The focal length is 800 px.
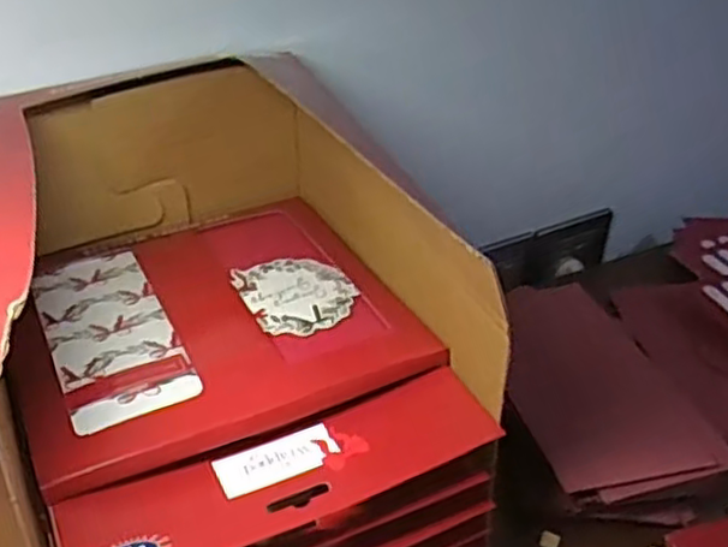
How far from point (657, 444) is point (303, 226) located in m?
0.248

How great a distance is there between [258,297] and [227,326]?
1.15 inches

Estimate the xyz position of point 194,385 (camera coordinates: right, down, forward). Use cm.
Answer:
(-7.8, 5.2, 36.3)

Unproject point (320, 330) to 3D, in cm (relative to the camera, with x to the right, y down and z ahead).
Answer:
(-2.2, 2.8, 39.5)

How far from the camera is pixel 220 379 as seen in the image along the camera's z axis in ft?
1.205

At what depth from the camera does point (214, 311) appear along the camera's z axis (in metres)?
0.404

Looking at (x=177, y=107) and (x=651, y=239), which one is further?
(x=651, y=239)

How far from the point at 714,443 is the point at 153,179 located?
0.366m

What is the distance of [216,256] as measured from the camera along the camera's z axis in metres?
0.454

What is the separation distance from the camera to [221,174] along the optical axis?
0.504m

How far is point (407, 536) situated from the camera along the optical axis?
1.242 ft

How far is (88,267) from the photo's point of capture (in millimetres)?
453

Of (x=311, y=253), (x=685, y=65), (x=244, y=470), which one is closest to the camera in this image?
(x=244, y=470)

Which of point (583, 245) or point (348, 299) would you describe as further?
point (583, 245)

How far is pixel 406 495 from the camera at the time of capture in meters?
0.367

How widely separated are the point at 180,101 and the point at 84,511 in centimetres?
24.9

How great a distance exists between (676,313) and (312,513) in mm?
418

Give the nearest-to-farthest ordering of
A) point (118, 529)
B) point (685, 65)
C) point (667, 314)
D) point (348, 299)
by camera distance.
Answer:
point (118, 529)
point (348, 299)
point (667, 314)
point (685, 65)

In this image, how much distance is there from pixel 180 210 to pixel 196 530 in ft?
0.759

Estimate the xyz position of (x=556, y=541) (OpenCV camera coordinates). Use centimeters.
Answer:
(11.4, 15.9, 46.7)

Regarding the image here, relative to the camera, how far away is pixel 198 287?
0.423 m

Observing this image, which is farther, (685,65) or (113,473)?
(685,65)

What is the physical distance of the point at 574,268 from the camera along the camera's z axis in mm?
729
